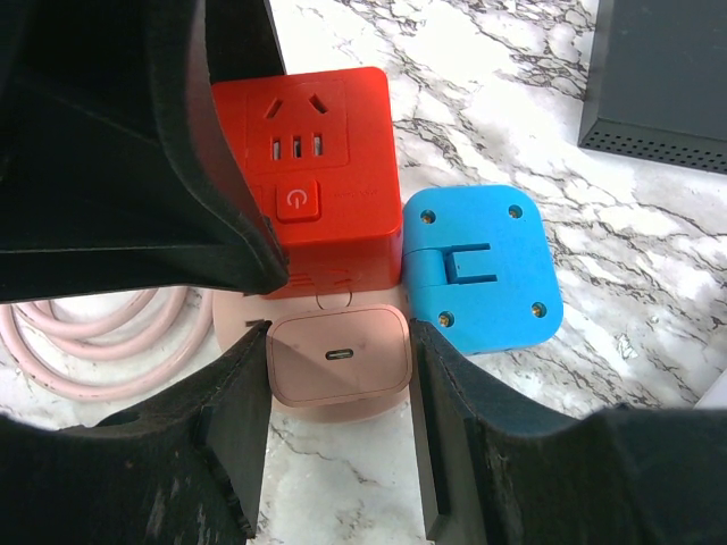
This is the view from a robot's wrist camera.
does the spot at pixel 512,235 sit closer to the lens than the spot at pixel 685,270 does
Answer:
yes
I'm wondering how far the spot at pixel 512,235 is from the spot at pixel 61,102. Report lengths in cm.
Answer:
roughly 15.0 cm
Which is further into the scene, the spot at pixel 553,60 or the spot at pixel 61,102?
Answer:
the spot at pixel 553,60
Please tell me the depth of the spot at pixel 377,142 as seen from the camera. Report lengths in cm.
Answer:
roughly 13.1 cm
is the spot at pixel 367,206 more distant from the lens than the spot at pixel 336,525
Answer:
no
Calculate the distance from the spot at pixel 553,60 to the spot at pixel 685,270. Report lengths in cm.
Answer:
roughly 12.6 cm
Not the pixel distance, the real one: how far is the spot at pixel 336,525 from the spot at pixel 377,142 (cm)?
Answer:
roughly 15.6 cm
